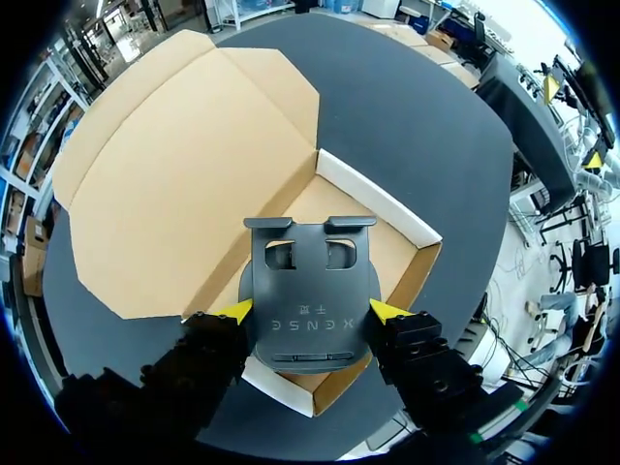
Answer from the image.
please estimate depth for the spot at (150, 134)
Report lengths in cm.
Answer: 10.2 cm.
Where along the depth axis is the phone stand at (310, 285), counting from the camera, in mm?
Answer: 97 mm.
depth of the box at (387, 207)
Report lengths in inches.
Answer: 6.9 in.
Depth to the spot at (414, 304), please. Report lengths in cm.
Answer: 18.2 cm.
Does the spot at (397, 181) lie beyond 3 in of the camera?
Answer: Yes.
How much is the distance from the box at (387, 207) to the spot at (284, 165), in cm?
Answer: 9.8 cm.
